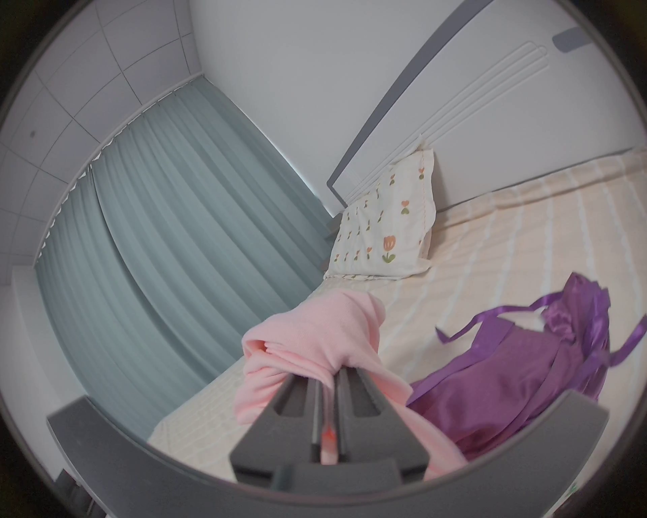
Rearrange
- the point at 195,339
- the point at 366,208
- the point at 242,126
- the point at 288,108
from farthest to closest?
the point at 242,126
the point at 195,339
the point at 288,108
the point at 366,208

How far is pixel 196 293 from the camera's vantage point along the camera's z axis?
1103mm

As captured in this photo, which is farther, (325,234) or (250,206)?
(325,234)

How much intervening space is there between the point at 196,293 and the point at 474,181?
5.346 ft

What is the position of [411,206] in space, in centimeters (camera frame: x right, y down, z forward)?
(25.0, -14.8, 44.7)

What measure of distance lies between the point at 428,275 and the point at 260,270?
112.7cm

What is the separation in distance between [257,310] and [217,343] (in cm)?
41.2

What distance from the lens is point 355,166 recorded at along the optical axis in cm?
77.3

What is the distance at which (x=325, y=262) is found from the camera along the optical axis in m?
1.39

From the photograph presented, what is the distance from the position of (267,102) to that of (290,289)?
135.7 cm

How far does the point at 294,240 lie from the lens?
134.7 cm

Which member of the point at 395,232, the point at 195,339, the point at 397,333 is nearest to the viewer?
the point at 397,333

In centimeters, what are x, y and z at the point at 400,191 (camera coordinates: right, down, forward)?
(23.7, -20.6, 48.6)

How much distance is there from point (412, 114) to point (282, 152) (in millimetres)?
1145

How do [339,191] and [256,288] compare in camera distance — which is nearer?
[339,191]

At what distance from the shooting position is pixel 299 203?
4.501ft

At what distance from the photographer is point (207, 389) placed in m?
0.74

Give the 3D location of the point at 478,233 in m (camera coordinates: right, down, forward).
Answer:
(0.385, -0.063, 0.342)

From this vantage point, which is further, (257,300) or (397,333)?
(257,300)

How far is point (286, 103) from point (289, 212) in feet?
2.53

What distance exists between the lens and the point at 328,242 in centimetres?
143.7

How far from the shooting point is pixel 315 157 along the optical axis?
1.00 meters

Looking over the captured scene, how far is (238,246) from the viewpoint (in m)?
1.21
